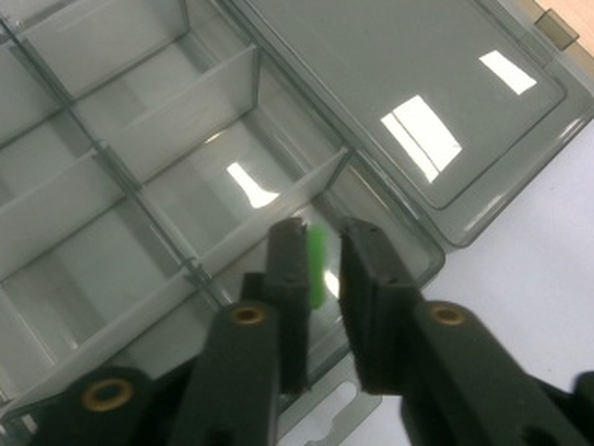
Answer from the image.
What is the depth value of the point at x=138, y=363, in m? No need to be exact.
0.15 meters
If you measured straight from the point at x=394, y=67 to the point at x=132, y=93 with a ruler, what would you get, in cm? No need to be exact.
12 centimeters
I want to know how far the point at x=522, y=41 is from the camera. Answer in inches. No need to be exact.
8 inches
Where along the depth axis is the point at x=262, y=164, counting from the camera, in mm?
171 millimeters
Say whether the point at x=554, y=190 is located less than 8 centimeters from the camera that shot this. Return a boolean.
False
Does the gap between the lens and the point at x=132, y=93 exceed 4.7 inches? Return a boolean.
True
